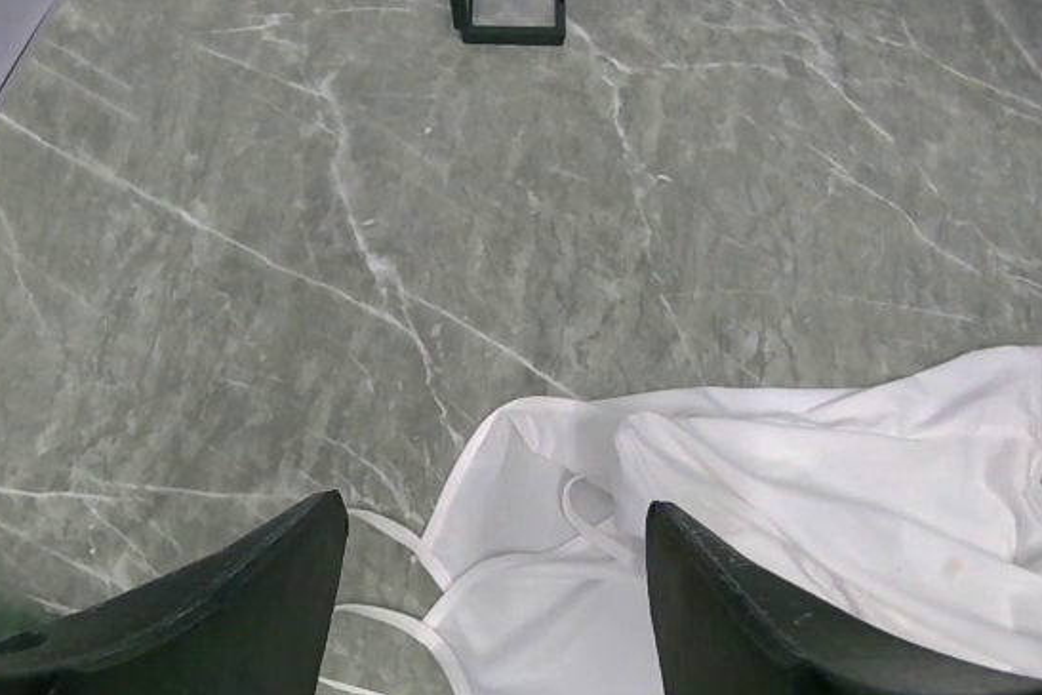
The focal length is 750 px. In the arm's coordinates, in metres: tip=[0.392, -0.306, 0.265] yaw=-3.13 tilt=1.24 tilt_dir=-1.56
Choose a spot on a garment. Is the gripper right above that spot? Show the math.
Garment: pixel (896, 499)
Spot straight below the gripper: (513, 630)
Gap right in the picture ≈ 0.203 m
Gap up in the picture ≈ 0.069 m
Picture right, in the arm's axes = (cos(yaw), sin(yaw)) = (cos(-3.13), sin(-3.13)) = (-1.000, -0.012)
Picture up, in the arm's axes = (-sin(yaw), cos(yaw)) = (0.012, -1.000)
Move = gap right × picture right + gap up × picture up = 0.203 × (-1.000, -0.012) + 0.069 × (0.012, -1.000) = (-0.202, -0.071) m
New position = tip + move = (0.392, -0.306) + (-0.202, -0.071) = (0.190, -0.377) m
Length of the move = √((-0.202)² + (-0.071)²) = 0.214 m
Lined up (within 0.02 m)? 0.214 ≥ 0.02, so no
